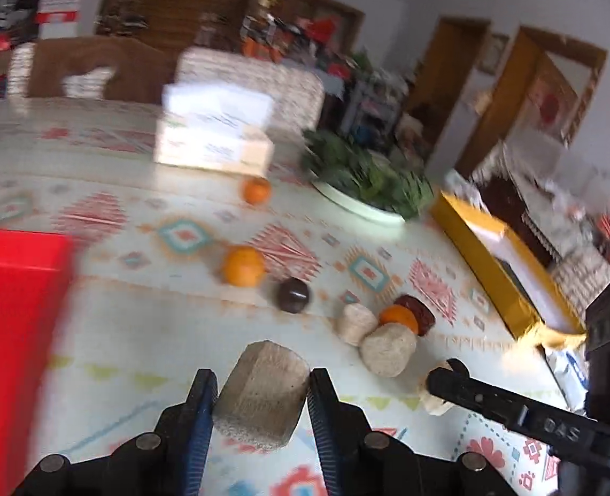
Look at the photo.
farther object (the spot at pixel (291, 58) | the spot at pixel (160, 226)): the spot at pixel (291, 58)
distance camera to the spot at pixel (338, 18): 3.888 meters
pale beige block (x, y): (262, 400)
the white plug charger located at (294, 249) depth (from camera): not in view
